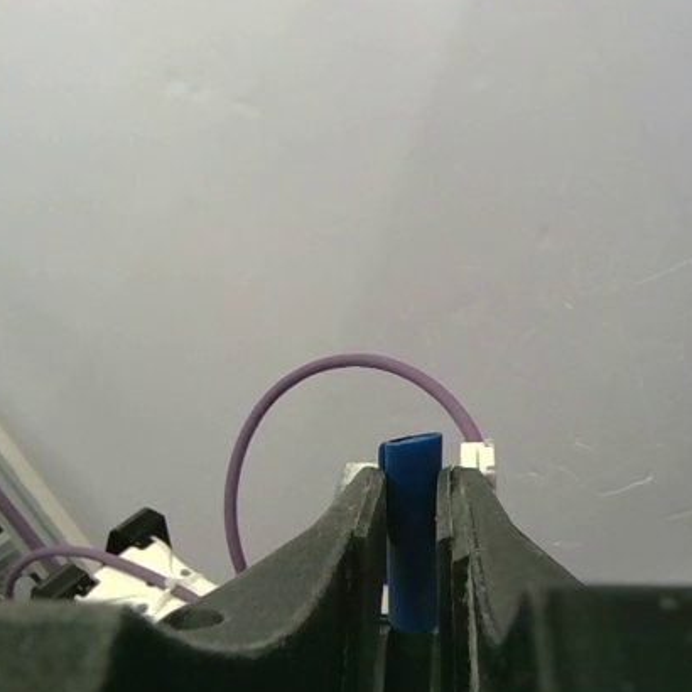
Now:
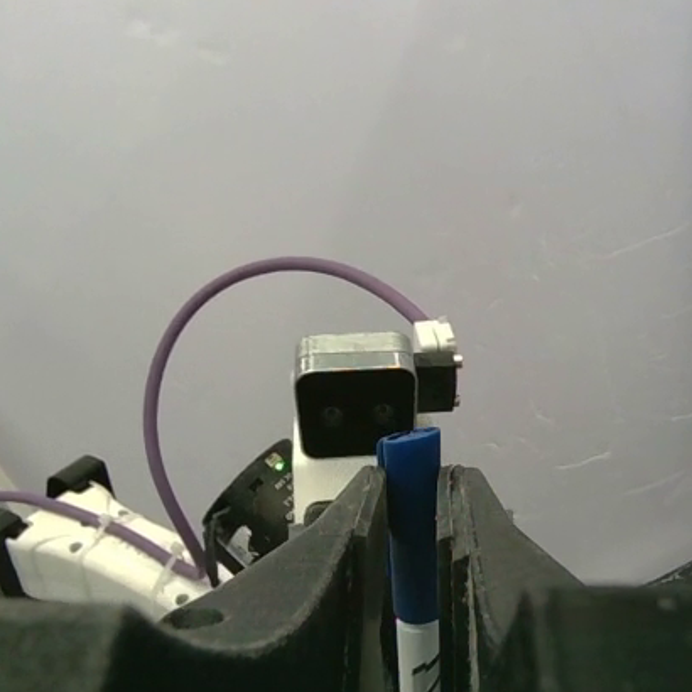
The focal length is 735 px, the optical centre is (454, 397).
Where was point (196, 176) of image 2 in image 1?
[235, 225]
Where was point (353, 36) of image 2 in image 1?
[379, 82]
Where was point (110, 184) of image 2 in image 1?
[155, 238]
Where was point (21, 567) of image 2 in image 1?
hidden
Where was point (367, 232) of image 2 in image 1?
[400, 270]
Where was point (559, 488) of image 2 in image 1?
[601, 515]
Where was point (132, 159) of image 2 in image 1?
[174, 213]
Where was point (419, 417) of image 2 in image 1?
hidden
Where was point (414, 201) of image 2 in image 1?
[445, 238]
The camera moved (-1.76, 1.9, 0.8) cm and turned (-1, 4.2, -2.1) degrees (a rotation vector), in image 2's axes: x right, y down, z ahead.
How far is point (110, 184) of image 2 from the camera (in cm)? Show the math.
Match in image 1: (155, 238)
Lens distortion: small
Corrected for the turn = (155, 238) rotated by (1, -4.2, 2.1) degrees = (95, 207)
Parallax in y = 207 - 184 = 23 px
Pixels from centre = 207 - 397 = -190 px
Depth = (focal length * move down - pixels from centre * move ahead) / parallax = (735 * 1.9 - (-190) * 0.8) / 23 = (1396.5 - (-152)) / 23 = 1548.5 / 23 = 67.3 cm
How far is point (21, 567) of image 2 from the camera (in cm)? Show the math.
Match in image 1: hidden, so can't triangulate
Depth ~ 43.9 cm
